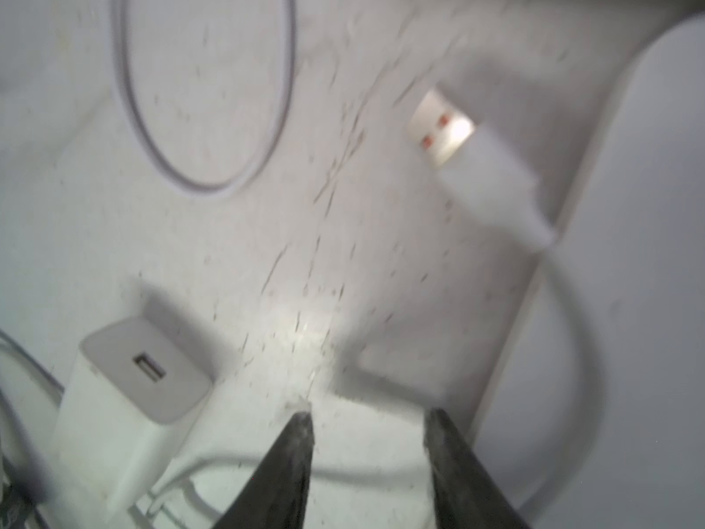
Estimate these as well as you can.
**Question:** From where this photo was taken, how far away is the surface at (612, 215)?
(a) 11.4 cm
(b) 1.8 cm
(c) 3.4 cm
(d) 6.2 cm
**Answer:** d

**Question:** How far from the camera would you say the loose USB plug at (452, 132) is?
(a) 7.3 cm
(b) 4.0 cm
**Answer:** a

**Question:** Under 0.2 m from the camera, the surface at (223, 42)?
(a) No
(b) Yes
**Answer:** b

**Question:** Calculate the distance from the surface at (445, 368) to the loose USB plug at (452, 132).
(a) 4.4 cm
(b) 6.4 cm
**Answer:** b

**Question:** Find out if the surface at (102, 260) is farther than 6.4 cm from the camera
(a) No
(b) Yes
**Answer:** b

